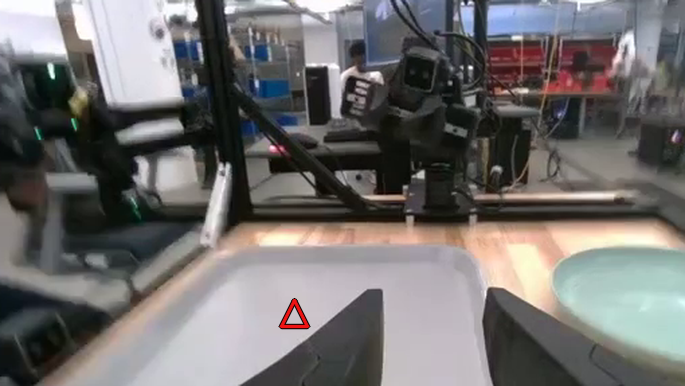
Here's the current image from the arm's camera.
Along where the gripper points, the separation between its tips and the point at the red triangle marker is 0.32 m.
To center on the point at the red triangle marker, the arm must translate left.
